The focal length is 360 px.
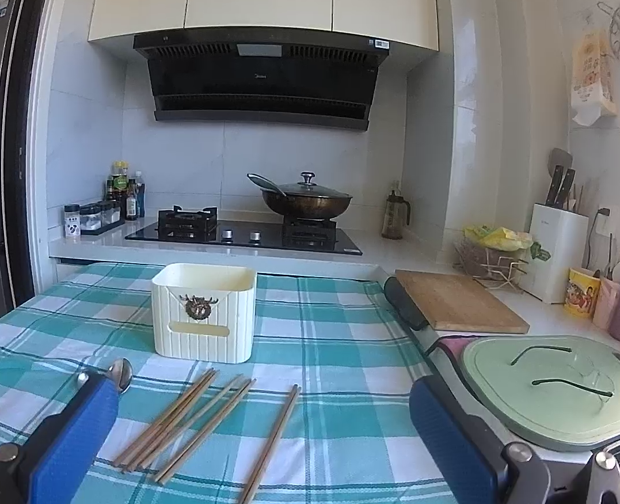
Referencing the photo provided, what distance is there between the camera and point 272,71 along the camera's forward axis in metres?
1.196

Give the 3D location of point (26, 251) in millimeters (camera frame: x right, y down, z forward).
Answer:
(-858, -14, 825)

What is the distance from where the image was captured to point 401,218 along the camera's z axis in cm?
138.5

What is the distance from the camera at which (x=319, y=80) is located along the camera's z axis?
1226 millimetres

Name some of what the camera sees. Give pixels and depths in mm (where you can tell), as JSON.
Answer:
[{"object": "wooden cutting board", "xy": [458, 304], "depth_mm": 655}, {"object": "lidded wok", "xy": [305, 203], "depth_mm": 1109}, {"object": "chopsticks", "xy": [177, 412], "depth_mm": 386}, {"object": "spoons", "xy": [122, 373], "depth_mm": 420}, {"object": "box", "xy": [204, 313], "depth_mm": 499}, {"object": "green lid", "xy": [561, 390]}]

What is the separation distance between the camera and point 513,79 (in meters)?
0.894

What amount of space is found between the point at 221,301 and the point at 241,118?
104.0cm

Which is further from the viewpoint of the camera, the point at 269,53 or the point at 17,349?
the point at 269,53

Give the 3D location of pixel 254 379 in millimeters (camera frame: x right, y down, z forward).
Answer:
(-79, 187, 489)

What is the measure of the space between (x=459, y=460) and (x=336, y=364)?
19.63 inches

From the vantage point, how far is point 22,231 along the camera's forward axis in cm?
80.9

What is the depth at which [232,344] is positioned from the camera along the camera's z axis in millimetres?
517

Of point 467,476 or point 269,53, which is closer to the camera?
point 467,476

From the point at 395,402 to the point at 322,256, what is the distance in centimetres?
60.1

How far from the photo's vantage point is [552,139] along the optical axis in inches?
33.15

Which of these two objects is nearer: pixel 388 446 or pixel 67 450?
pixel 67 450

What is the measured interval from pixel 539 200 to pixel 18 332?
4.332 feet

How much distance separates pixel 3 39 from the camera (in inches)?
25.93
